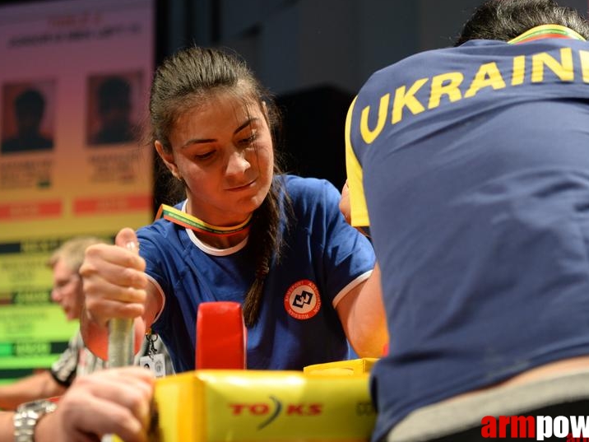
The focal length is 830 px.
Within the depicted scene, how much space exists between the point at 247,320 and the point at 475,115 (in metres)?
0.83

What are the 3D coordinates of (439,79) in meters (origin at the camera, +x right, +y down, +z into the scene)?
(0.19, -0.18, 1.08)

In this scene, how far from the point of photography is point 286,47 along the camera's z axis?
167 inches

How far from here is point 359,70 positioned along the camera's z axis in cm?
381

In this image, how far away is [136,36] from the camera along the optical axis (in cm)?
425

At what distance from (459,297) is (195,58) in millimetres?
1076

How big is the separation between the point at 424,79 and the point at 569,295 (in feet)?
1.20

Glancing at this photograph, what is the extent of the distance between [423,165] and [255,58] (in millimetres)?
3592

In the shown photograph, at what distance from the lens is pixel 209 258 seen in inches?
69.0

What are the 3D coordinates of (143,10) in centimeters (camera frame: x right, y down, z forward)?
(-77, -107, 425)

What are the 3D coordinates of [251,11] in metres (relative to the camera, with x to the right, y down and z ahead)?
(-0.23, -1.11, 4.40)

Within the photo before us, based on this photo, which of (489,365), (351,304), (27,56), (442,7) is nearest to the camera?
(489,365)

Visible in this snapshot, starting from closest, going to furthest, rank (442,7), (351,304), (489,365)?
(489,365) < (351,304) < (442,7)

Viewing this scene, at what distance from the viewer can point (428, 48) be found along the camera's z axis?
3.33 meters

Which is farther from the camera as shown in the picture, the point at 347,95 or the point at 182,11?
the point at 182,11

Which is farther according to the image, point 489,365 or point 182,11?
point 182,11

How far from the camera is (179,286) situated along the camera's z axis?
173 cm

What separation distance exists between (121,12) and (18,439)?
3.67 meters

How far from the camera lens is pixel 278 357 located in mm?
1729

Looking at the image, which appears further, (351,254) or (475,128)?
(351,254)

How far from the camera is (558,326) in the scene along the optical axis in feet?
2.79

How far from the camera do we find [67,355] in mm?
3714

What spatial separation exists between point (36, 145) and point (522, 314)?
3.80m
